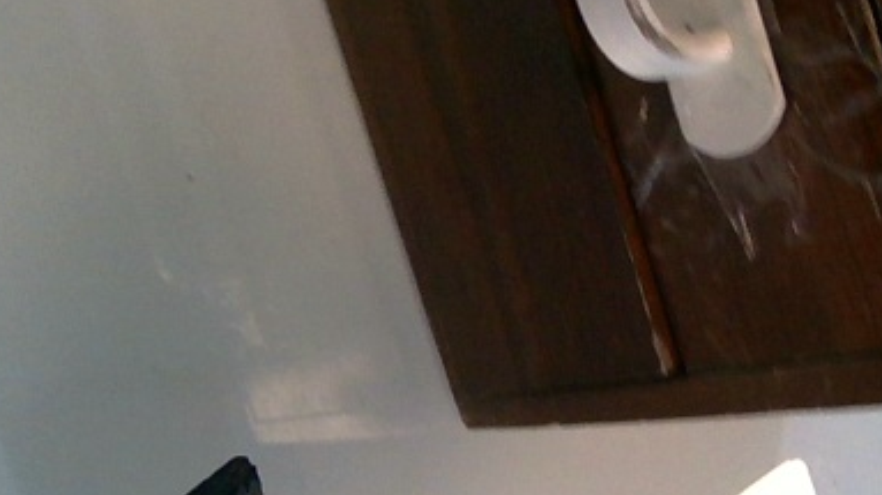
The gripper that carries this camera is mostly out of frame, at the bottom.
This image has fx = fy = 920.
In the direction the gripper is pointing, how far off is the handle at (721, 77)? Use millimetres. 125
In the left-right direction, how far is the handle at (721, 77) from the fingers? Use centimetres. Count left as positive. -3
